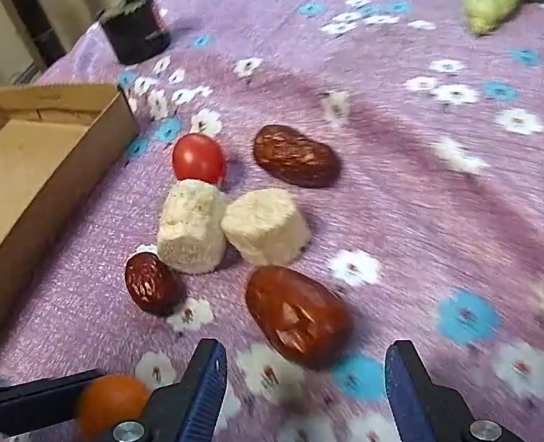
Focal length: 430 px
Input: Is it point (164,273) or point (92,89) that's closer to the camera?
Output: point (164,273)
Input: What's the distance from my viewpoint to point (144,167)? A rough figure will do.
Output: about 0.26 m
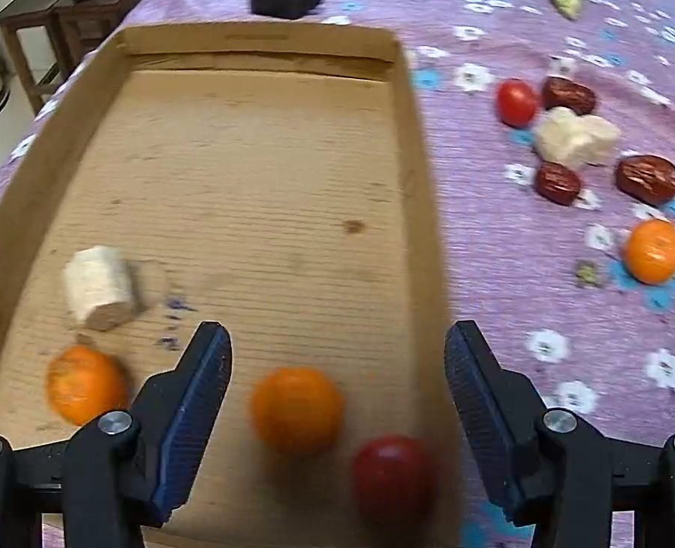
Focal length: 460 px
Input: Is it point (258,538) or point (77,340) that's closer to the camera?
Output: point (258,538)
Input: What's the distance from my viewpoint to point (284,485)? A rough figure will do.
Output: about 0.17 m
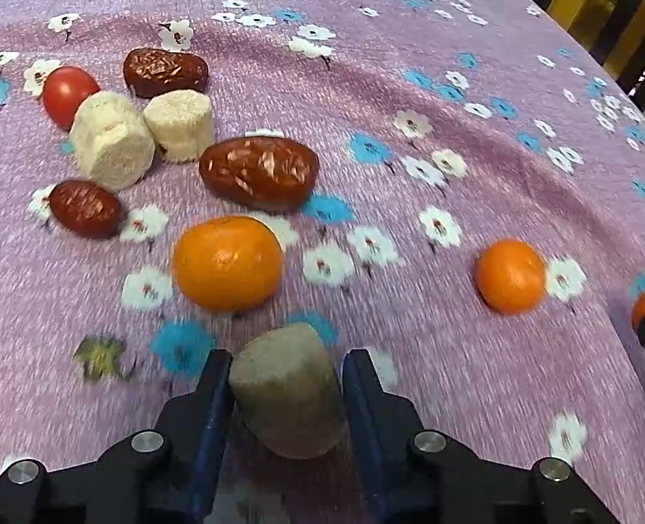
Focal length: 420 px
Input: Is it point (600,225) or point (92,333) that's closer to the camera?
Output: point (92,333)
Input: What's the distance from my viewpoint to point (146,93)? A rough figure will do.
Output: about 0.19 m
